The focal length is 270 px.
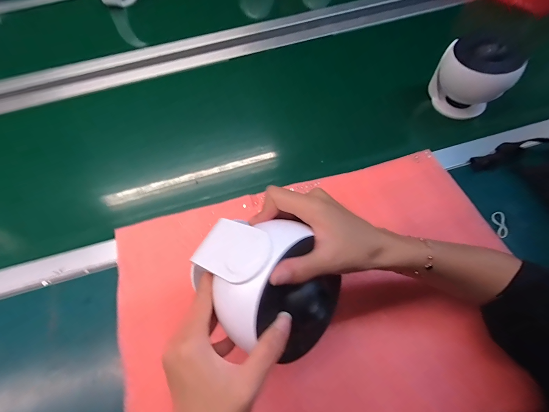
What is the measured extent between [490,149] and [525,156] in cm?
4.9

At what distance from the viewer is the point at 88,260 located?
0.43 metres

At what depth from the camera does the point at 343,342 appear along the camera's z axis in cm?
33.1

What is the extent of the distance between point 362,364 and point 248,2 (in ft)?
3.60

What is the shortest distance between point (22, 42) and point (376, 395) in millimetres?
1636

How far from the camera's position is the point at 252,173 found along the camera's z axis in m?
0.50

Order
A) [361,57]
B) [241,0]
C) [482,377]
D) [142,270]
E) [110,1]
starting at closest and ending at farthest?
[482,377]
[142,270]
[361,57]
[110,1]
[241,0]

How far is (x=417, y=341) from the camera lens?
32.4 cm

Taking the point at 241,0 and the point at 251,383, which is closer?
the point at 251,383

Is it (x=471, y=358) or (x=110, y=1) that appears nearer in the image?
(x=471, y=358)

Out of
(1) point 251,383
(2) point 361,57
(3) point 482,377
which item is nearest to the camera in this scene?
(1) point 251,383

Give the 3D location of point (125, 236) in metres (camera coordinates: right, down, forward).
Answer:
(-0.232, 0.048, 0.429)

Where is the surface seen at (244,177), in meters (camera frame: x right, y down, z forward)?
(-0.055, -0.053, 0.498)

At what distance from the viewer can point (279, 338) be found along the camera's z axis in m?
0.19

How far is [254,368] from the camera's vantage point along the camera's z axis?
0.18 meters

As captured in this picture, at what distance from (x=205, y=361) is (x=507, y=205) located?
458 mm

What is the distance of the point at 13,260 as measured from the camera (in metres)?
1.02

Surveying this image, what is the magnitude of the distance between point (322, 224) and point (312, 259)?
3.1 centimetres

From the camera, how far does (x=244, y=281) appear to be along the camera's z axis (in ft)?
0.65

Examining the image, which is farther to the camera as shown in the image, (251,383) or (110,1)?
(110,1)

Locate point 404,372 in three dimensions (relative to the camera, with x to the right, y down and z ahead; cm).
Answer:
(15.0, 19.2, 31.7)

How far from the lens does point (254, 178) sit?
50.1cm
